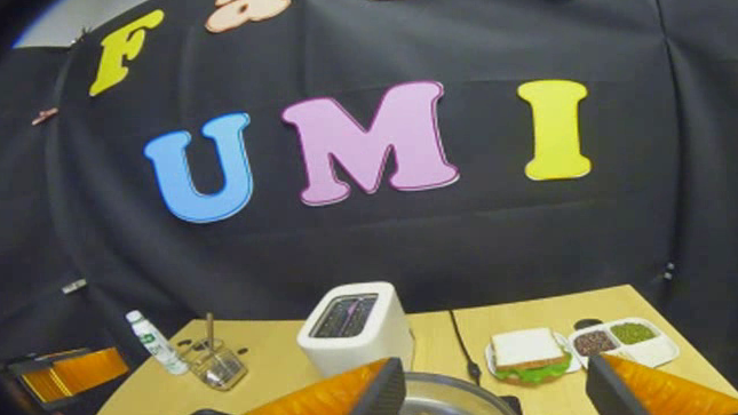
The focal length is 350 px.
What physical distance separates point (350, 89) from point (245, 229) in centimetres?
43.1

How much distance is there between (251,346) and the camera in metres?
0.712

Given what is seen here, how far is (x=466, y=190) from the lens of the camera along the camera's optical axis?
67.2 centimetres

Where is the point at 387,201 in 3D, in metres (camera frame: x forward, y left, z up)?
(0.711, -0.037, 0.013)

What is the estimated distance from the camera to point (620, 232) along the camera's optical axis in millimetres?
627

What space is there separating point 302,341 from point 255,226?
0.424m

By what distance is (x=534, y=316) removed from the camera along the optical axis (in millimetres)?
558

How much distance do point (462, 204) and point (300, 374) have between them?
19.84 inches

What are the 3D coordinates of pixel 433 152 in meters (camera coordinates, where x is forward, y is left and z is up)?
(0.664, -0.120, 0.122)

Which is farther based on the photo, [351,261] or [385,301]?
[351,261]

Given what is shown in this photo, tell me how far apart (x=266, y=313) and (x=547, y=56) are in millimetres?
965

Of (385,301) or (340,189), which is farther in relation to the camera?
(340,189)

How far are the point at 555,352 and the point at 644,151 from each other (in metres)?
0.543

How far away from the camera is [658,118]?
534 mm

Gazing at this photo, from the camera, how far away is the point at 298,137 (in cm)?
71.1

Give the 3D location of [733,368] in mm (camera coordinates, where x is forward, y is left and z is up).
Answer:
(374, -854, -448)

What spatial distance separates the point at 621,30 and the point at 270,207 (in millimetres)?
895

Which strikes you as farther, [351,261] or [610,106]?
[351,261]

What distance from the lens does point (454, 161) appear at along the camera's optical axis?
66.0 cm

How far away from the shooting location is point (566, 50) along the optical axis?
0.547 metres

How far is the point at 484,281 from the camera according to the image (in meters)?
0.724
